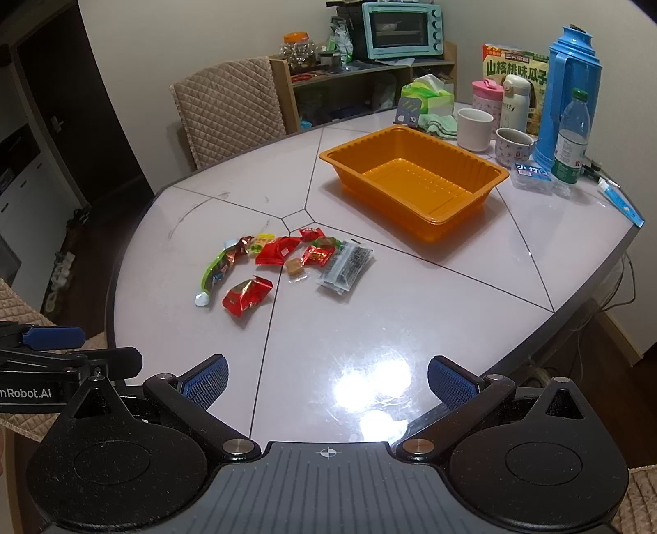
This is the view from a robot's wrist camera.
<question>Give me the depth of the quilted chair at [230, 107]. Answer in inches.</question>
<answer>43.7 in</answer>
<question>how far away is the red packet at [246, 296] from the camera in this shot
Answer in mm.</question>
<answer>388 mm</answer>
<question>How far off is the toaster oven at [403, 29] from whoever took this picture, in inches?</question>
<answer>42.0 in</answer>
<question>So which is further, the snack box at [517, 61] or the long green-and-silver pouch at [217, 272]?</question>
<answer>The snack box</answer>
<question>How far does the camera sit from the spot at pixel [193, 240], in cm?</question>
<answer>52.9 cm</answer>
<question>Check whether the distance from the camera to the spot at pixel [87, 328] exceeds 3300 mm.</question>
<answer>Nope</answer>
